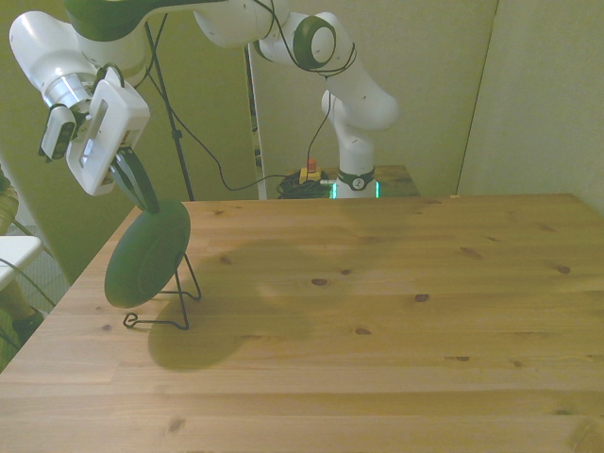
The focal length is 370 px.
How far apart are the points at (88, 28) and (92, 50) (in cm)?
4.5
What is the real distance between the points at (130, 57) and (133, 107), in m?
0.14
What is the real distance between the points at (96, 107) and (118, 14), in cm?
12.6
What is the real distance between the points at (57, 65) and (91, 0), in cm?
10.6
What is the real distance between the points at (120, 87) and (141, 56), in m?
0.13
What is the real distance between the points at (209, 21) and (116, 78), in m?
0.24
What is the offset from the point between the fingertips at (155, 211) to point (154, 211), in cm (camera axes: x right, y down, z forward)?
-0.1, 0.0, -0.2
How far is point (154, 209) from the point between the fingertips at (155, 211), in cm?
0.9
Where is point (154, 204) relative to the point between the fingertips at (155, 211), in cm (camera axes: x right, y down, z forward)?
0.1, -1.1, -0.6
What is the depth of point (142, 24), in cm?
53.9
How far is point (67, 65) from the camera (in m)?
0.52
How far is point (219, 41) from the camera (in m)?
0.70
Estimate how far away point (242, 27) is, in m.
0.69
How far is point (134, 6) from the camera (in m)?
0.51
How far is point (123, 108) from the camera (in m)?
0.48
